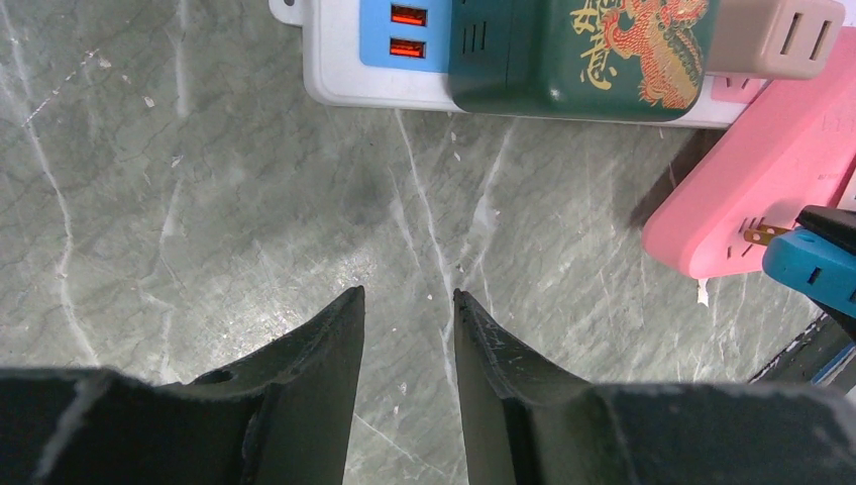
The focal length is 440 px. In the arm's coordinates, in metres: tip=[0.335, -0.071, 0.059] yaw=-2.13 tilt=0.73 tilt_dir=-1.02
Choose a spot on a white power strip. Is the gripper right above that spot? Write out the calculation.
White power strip: pixel (346, 83)
Going straight down, the gripper lands at: (372, 258)
Offset right in the picture ≈ -0.016 m
Offset up in the picture ≈ 0.070 m
Picture right, in the arm's axes = (cos(yaw), sin(yaw)) = (cos(-2.13), sin(-2.13)) = (-0.531, -0.848)
Picture up, in the arm's axes = (-sin(yaw), cos(yaw)) = (0.848, -0.531)
Move = offset right · picture right + offset up · picture up = -0.016 · (-0.531, -0.848) + 0.070 · (0.848, -0.531) = (0.068, -0.024) m
Goal = tip + move = (0.335, -0.071) + (0.068, -0.024) = (0.403, -0.095) m
Distance to move = √(0.068² + (-0.024)²) = 0.072 m
Lined up (within 0.02 m)? 0.072 ≥ 0.02, so no
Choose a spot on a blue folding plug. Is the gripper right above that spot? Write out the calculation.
Blue folding plug: pixel (807, 263)
Going straight down, the gripper lands at: (372, 258)
Offset right in the picture ≈ 0.143 m
Offset up in the picture ≈ 0.009 m
Picture right, in the arm's axes = (cos(yaw), sin(yaw)) = (cos(-2.13), sin(-2.13)) = (-0.531, -0.848)
Picture up, in the arm's axes = (-sin(yaw), cos(yaw)) = (0.848, -0.531)
Move = offset right · picture right + offset up · picture up = 0.143 · (-0.531, -0.848) + 0.009 · (0.848, -0.531) = (-0.068, -0.126) m
Goal = tip + move = (0.335, -0.071) + (-0.068, -0.126) = (0.267, -0.197) m
Distance to move = √((-0.068)² + (-0.126)²) = 0.143 m
Lined up (within 0.02 m)? 0.143 ≥ 0.02, so no
